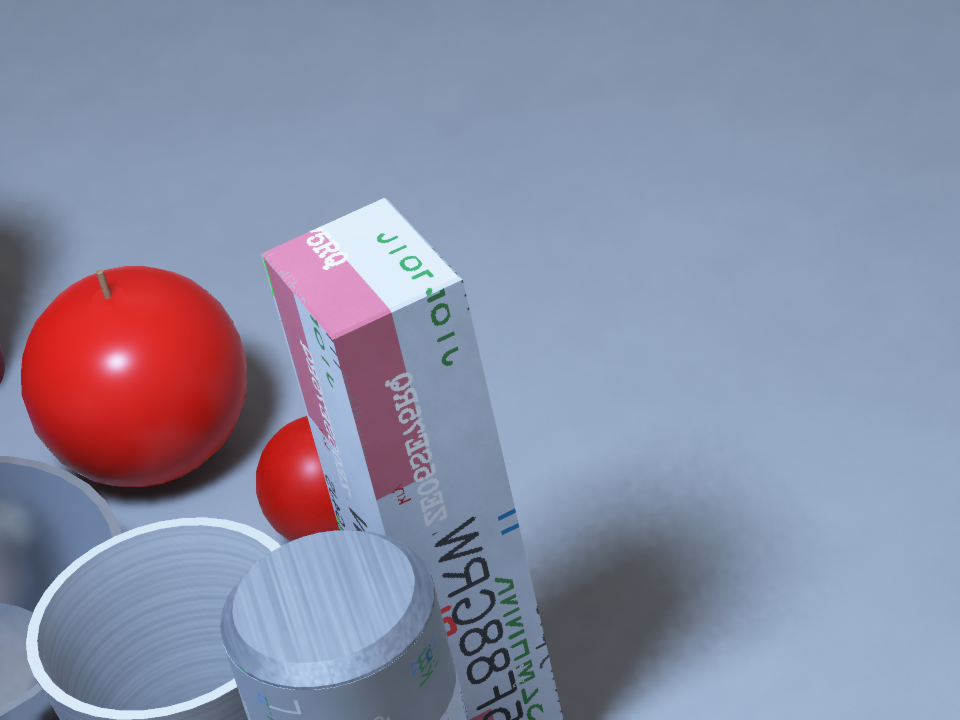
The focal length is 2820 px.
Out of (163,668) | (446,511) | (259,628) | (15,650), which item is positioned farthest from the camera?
(15,650)

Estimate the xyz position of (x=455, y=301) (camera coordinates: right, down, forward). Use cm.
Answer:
(-0.6, -1.5, 70.0)

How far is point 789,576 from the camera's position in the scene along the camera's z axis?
0.848 metres

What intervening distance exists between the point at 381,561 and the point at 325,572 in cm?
1.4

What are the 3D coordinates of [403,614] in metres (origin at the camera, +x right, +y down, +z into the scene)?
(-0.018, 0.061, 0.671)

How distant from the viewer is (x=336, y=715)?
2.196 ft

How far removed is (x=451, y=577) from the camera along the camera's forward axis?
748 mm

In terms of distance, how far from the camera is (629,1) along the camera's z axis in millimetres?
1106

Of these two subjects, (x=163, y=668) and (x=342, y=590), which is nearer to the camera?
(x=342, y=590)

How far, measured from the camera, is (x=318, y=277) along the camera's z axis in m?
0.707

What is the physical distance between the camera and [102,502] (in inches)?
34.01

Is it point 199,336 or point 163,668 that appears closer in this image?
point 163,668

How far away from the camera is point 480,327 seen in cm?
96.6

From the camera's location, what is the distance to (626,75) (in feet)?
3.501

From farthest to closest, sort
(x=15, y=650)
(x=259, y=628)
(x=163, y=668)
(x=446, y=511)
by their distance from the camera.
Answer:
1. (x=15, y=650)
2. (x=163, y=668)
3. (x=446, y=511)
4. (x=259, y=628)

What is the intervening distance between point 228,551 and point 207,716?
6.4cm

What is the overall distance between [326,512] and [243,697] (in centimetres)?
18.5

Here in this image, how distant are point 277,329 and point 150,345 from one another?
0.332 feet

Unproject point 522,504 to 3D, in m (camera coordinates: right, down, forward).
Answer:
(0.013, 0.046, 0.893)

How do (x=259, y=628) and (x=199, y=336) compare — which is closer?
(x=259, y=628)

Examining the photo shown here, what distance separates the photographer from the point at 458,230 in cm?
101.0

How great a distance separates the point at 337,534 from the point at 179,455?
0.705ft

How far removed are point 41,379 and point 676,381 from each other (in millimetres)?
206
